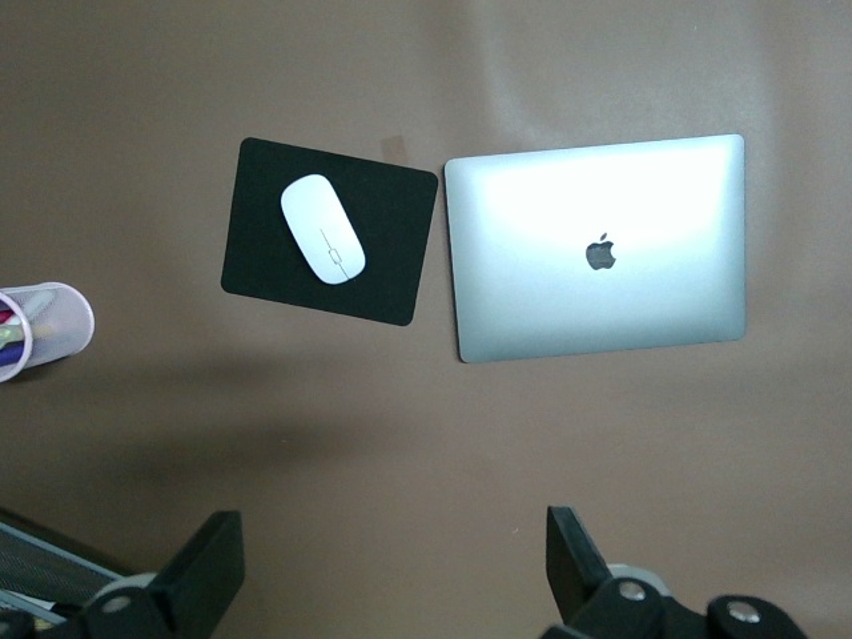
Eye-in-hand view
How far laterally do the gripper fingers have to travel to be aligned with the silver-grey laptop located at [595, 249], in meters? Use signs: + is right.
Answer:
+0.180
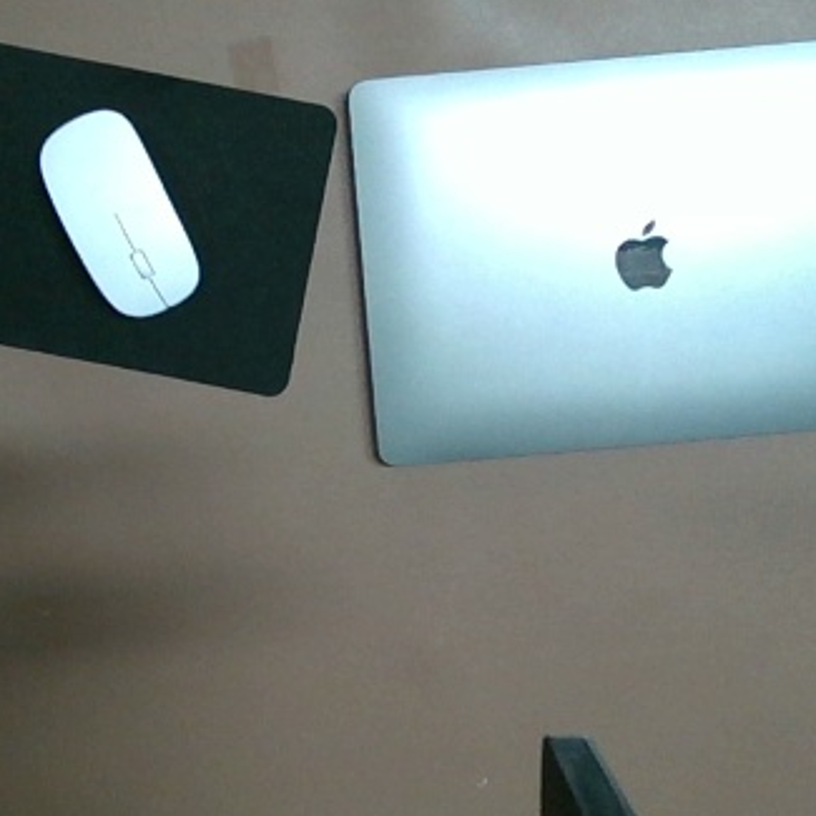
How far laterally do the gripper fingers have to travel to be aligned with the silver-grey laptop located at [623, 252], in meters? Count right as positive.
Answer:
+0.174
